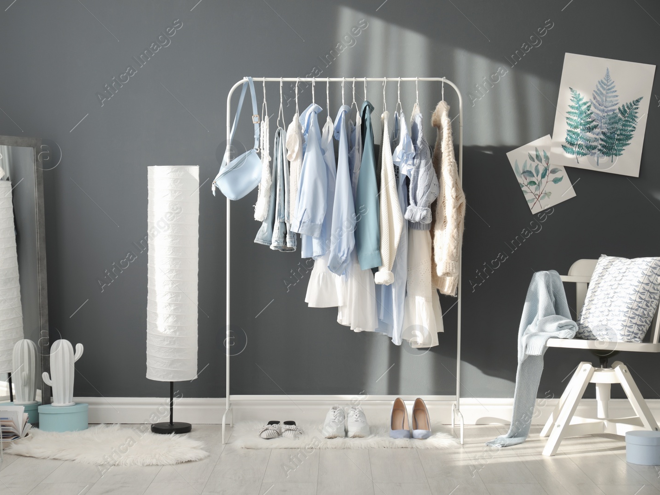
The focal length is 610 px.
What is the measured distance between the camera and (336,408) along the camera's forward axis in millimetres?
2961

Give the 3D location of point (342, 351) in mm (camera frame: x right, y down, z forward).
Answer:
(63, 549, 3192)

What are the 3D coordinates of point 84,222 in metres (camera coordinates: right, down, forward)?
(-1.31, -0.13, 3.21)

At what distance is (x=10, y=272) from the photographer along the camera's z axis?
3032 millimetres

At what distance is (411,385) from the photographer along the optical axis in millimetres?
3190

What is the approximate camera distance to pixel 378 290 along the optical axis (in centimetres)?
292

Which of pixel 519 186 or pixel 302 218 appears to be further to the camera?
pixel 519 186

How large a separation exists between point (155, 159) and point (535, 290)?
2038mm

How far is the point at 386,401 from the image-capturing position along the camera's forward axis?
3.16m

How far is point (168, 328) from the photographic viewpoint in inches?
114

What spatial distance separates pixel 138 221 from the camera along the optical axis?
321 cm

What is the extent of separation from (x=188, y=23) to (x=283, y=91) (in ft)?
2.04

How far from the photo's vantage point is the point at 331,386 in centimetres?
319

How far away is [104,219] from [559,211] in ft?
7.89

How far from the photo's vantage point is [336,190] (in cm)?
274

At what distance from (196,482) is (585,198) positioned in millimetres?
2356

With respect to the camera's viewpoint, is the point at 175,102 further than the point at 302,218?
Yes

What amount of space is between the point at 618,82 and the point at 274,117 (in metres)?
1.80

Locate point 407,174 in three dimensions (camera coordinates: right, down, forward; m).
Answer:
(0.35, -0.33, 2.73)

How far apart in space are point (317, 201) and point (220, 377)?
114cm
